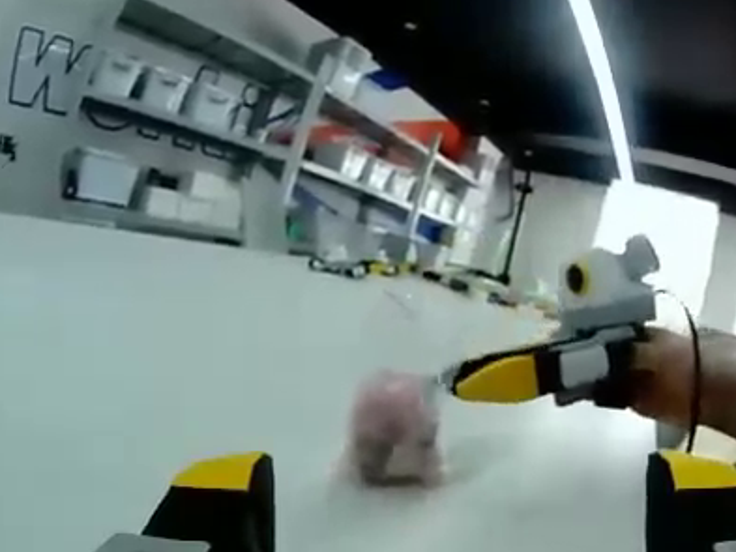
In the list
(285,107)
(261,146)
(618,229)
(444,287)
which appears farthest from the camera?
(618,229)

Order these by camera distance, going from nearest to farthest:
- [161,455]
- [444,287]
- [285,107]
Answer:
[161,455], [444,287], [285,107]

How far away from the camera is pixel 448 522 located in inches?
7.62

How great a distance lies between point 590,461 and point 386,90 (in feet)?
12.742

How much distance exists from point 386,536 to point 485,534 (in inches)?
2.35

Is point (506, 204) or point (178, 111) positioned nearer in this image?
point (178, 111)

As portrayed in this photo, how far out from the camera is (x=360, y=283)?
1149 mm

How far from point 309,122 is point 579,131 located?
3.415 metres

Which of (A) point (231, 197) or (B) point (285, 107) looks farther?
(B) point (285, 107)

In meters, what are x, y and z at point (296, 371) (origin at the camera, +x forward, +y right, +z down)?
(0.391, -0.075, 0.095)

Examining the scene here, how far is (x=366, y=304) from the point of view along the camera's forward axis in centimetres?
86.9

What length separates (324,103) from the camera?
2.788 meters

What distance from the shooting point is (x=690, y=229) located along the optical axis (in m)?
3.939

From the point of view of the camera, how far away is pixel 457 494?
0.742 feet

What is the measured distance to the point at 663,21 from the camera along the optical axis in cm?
184.0

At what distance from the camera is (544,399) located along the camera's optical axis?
1.519 ft

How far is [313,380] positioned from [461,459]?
0.163 meters

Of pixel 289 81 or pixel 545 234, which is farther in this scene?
pixel 545 234

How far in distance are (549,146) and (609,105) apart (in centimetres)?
193.4

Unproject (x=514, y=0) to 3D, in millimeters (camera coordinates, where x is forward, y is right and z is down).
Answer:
(2313, 959, -2109)

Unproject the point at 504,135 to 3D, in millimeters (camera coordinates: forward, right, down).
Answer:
(4789, 1737, -1890)

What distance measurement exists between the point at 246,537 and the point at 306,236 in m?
2.785

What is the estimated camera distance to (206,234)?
7.391ft
